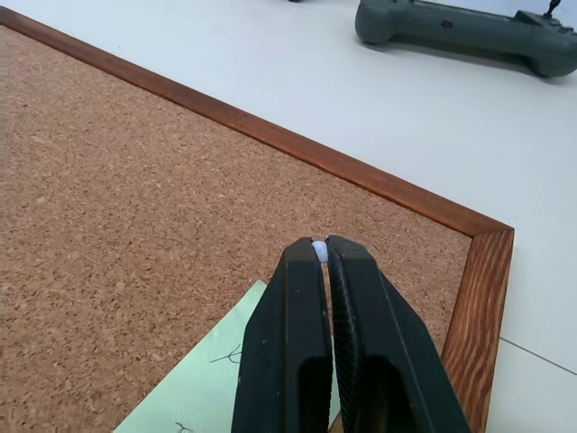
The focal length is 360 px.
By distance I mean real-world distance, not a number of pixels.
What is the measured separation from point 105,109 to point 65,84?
0.131ft

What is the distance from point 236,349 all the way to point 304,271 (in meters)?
0.060

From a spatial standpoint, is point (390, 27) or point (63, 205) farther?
point (390, 27)

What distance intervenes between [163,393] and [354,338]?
0.252 ft

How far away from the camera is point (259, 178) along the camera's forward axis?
0.180 meters

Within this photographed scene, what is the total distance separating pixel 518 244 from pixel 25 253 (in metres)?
0.232

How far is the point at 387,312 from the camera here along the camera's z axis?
6.6cm

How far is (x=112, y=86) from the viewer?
0.221 metres

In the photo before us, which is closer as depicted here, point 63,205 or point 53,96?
point 63,205

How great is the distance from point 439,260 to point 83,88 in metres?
0.224

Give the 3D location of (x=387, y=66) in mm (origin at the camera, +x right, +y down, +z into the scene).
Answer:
(95, -137, 321)

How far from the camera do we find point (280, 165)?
0.616 feet

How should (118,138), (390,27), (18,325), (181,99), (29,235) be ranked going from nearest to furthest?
(18,325)
(29,235)
(118,138)
(181,99)
(390,27)

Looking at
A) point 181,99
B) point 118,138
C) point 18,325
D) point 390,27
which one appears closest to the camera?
point 18,325

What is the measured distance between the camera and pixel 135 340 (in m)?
0.120

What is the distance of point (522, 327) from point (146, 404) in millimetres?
154

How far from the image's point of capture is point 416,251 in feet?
0.525

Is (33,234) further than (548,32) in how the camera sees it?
No

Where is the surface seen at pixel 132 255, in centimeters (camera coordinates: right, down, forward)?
(-6.1, 1.6, 14.1)

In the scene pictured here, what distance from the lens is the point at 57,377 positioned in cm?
11.0

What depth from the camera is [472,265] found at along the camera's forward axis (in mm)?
155

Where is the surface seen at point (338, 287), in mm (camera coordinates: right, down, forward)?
(12, 15, 76)

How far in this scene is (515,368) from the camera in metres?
0.139
